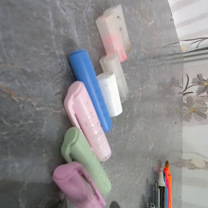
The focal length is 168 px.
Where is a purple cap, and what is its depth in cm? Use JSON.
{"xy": [78, 194], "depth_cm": 9.3}
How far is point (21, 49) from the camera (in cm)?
7.6
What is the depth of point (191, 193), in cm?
67.8
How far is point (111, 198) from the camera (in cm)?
15.1
